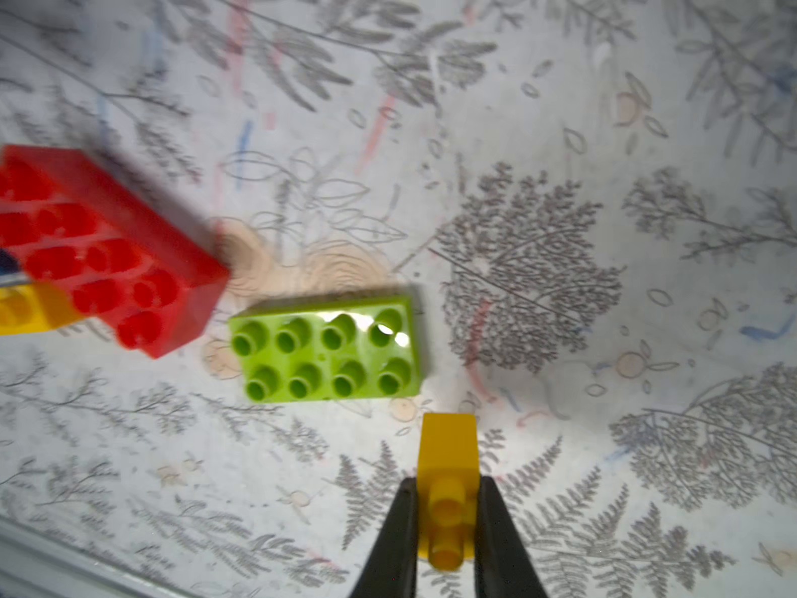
The green brick at column 338, row 349 — how wide is it in reality?
Answer: 3.2 cm
Planning a pinch grasp: is the yellow brick at column 449, row 477 narrower than the 3 cm finger gap? Answer yes or no.
Answer: yes
Say the depth of the yellow brick at column 449, row 477.
Answer: 8.3 cm
